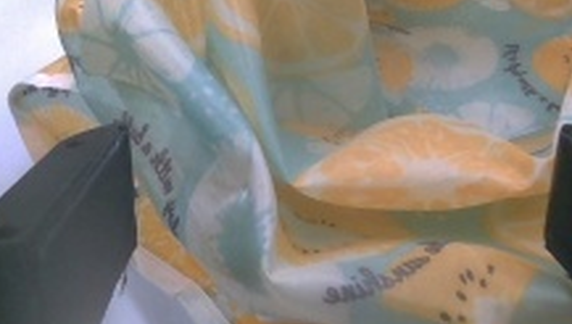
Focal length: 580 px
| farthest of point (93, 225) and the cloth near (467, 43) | the cloth near (467, 43) |
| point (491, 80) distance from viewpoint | 217 mm |
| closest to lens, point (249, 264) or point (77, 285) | point (77, 285) |
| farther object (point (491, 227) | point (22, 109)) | point (22, 109) |
